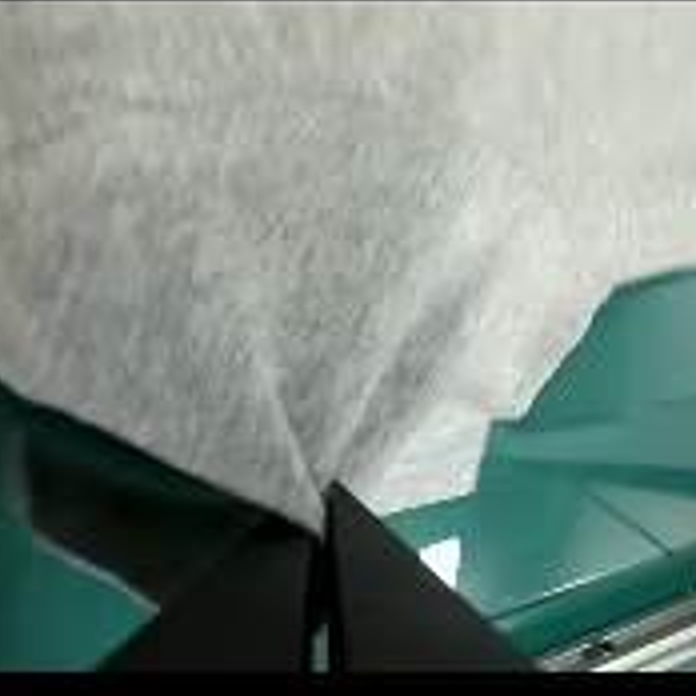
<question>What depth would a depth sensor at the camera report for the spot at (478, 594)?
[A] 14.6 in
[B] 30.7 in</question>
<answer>A</answer>
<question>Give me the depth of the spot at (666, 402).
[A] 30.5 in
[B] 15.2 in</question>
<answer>B</answer>
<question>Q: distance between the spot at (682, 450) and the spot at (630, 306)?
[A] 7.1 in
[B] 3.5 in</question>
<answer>B</answer>
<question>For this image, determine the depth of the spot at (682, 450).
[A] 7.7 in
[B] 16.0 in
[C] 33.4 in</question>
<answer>B</answer>
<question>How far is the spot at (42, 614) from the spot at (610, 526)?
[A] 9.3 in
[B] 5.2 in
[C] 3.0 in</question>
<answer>A</answer>
